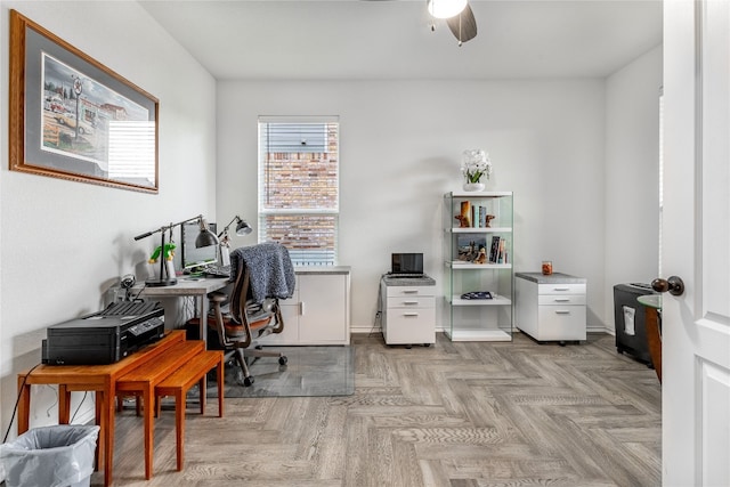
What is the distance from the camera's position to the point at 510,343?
12.2 feet

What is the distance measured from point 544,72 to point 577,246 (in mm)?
1890

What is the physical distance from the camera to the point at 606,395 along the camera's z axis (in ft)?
8.42

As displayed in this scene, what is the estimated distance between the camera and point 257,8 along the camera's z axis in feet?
9.14

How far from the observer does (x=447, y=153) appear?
161 inches

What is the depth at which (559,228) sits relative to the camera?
413 cm

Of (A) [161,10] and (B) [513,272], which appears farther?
(B) [513,272]

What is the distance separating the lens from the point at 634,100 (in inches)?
144

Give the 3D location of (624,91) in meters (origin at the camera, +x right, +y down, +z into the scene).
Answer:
(2.63, -1.54, 3.81)

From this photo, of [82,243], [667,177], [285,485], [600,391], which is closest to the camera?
[667,177]

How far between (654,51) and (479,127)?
1.61 meters

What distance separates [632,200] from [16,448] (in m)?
4.73

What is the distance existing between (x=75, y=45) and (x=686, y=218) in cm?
296

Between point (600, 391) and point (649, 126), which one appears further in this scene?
point (649, 126)

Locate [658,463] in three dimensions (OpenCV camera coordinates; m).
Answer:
(1.40, 1.05, 1.80)

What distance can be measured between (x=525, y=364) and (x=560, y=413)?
2.88 feet

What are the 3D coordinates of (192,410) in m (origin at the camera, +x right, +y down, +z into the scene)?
(-1.08, 1.04, 2.36)

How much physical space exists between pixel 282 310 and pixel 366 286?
38.2 inches

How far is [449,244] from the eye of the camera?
13.5ft

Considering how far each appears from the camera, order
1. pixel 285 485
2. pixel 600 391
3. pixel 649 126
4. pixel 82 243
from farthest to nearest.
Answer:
pixel 649 126, pixel 600 391, pixel 82 243, pixel 285 485

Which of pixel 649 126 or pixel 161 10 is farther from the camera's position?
pixel 649 126

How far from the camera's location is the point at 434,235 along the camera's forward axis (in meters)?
4.11

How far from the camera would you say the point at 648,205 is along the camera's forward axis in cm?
350
